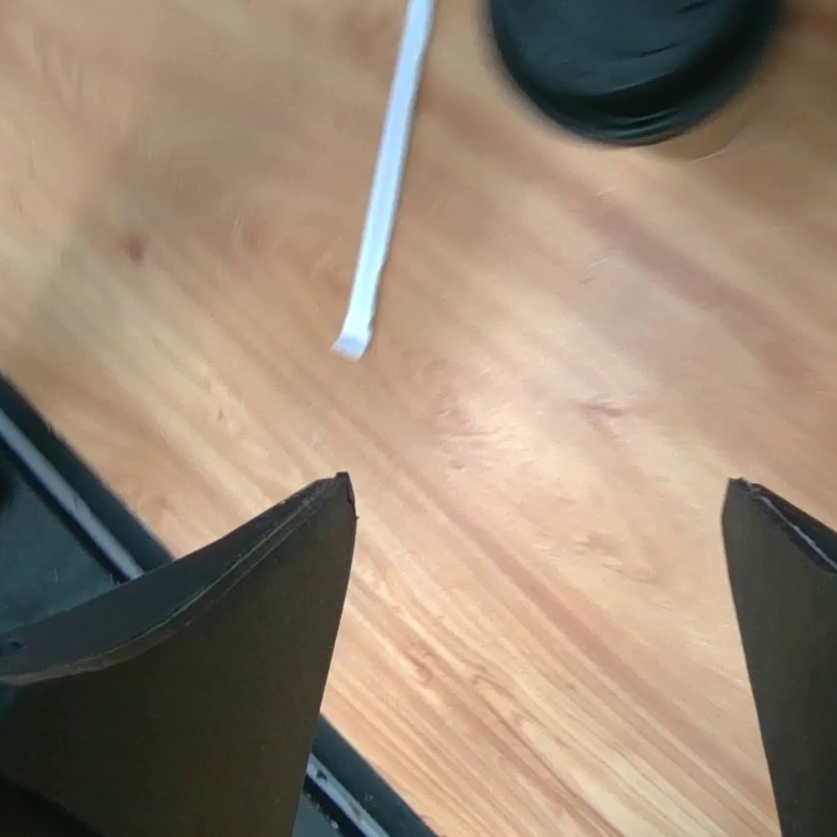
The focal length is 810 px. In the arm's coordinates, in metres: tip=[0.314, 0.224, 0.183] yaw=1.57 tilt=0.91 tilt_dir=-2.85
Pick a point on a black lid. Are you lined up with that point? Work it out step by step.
Black lid: at (630, 35)
Spot straight below the gripper: (701, 436)
Offset right in the image ≈ 0.000 m
Offset up in the image ≈ 0.113 m
Image right, in the arm's axes = (cos(yaw), sin(yaw)) = (cos(1.57), sin(1.57)) = (0.001, 1.000)
Image up, in the arm's axes = (-sin(yaw), cos(yaw)) = (-1.000, 0.001)
Move = offset right · image right + offset up · image up = 0.000 · (0.001, 1.000) + 0.113 · (-1.000, 0.001) = (-0.113, 0.000) m
Goal = tip + move = (0.314, 0.224) + (-0.113, 0.000) = (0.201, 0.224) m
Length of the move = √((-0.113)² + 0.000²) = 0.113 m
Lined up (within 0.02 m)? 0.113 ≥ 0.02, so no
